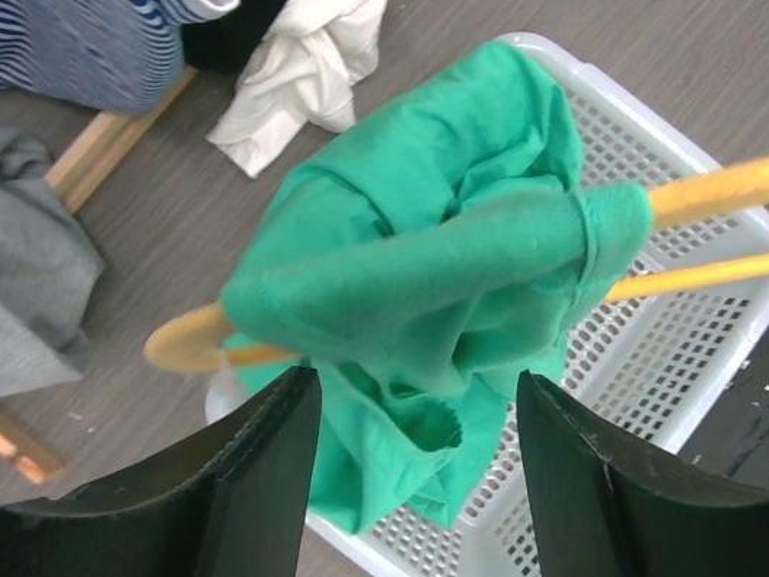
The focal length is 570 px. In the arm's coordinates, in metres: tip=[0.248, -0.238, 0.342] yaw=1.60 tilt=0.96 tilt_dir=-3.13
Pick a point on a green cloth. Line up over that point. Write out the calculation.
Green cloth: at (430, 257)
Spot straight below the gripper: (415, 365)
Error right in the image ≈ 0.003 m
Error up in the image ≈ 0.022 m
Image right, in the arm's axes = (cos(yaw), sin(yaw)) = (cos(1.60), sin(1.60)) = (-0.029, 1.000)
Image up, in the arm's axes = (-sin(yaw), cos(yaw)) = (-1.000, -0.029)
Move = error right × image right + error up × image up = 0.003 × (-0.029, 1.000) + 0.022 × (-1.000, -0.029) = (-0.022, 0.002) m
Target = tip + move = (0.248, -0.238) + (-0.022, 0.002) = (0.226, -0.236) m
Length of the move = √((-0.022)² + 0.002²) = 0.022 m
Lined up before moving (within 0.02 m)? 0.022 ≥ 0.02, so no
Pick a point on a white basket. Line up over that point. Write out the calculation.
White basket: at (653, 362)
Spot straight below the gripper: (415, 365)
Error right in the image ≈ 0.181 m
Error up in the image ≈ 0.002 m
Image right, in the arm's axes = (cos(yaw), sin(yaw)) = (cos(1.60), sin(1.60)) = (-0.029, 1.000)
Image up, in the arm's axes = (-sin(yaw), cos(yaw)) = (-1.000, -0.029)
Move = error right × image right + error up × image up = 0.181 × (-0.029, 1.000) + 0.002 × (-1.000, -0.029) = (-0.007, 0.181) m
Target = tip + move = (0.248, -0.238) + (-0.007, 0.181) = (0.241, -0.057) m
Length of the move = √((-0.007)² + 0.181²) = 0.181 m
Lined up before moving (within 0.02 m)? 0.181 ≥ 0.02, so no
